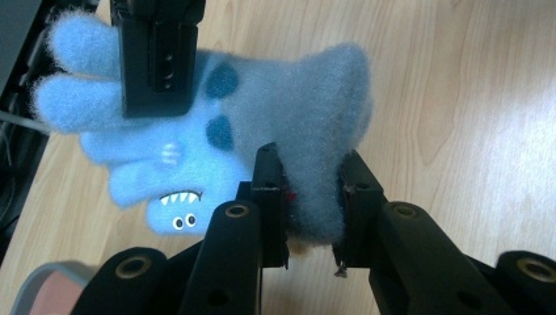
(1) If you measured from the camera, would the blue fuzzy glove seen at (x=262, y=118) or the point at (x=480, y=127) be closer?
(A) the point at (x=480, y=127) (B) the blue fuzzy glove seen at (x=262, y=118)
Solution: (B)
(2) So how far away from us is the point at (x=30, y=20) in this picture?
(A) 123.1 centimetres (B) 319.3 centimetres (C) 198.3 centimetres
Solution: (A)
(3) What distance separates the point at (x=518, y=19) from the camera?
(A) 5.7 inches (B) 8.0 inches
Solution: (B)
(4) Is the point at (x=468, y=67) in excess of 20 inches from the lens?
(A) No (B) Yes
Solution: (A)
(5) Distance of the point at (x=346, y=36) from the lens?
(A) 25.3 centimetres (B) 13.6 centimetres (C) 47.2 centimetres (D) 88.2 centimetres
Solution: (A)
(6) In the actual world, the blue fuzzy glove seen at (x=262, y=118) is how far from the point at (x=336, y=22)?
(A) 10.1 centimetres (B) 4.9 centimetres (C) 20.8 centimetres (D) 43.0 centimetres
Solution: (C)
